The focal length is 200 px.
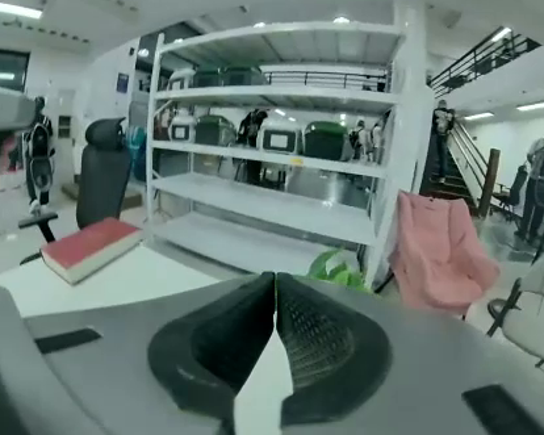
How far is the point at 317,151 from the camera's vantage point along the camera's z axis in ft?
3.97

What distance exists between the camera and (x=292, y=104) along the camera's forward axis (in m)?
1.39

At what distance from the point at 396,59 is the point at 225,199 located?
177.7 centimetres

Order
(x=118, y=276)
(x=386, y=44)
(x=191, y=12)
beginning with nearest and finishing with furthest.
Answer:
1. (x=118, y=276)
2. (x=386, y=44)
3. (x=191, y=12)

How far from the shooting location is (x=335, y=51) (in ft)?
3.67

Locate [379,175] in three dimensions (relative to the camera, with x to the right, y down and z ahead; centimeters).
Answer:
(62.7, -22.7, 105.0)

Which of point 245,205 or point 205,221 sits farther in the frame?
point 205,221

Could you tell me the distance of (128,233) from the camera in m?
0.55

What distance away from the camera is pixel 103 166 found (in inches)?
33.31

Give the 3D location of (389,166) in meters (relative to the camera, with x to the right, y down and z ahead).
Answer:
(0.862, -0.346, 1.281)

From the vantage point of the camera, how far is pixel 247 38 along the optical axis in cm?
103.8

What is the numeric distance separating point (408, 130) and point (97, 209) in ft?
6.65

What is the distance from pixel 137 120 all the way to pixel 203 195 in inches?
176.78

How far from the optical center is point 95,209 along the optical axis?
0.88m

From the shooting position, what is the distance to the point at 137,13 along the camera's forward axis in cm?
155.1

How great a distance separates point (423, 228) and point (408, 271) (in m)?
0.41

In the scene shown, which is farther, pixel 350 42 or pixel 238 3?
pixel 238 3

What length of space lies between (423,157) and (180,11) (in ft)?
14.07

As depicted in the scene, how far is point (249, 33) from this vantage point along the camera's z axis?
964mm

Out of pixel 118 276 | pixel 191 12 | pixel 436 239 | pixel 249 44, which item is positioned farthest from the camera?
pixel 191 12

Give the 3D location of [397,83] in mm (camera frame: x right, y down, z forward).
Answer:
(987, -993, 1143)

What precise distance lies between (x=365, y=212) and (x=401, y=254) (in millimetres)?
512
